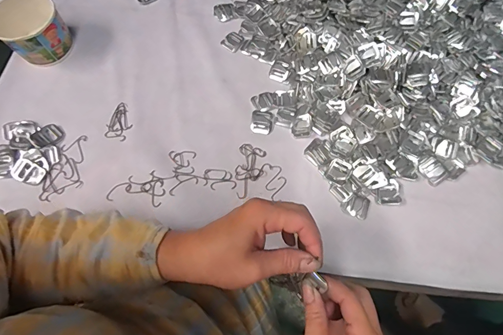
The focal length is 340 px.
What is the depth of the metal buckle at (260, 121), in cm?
49.7
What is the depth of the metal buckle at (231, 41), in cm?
55.6
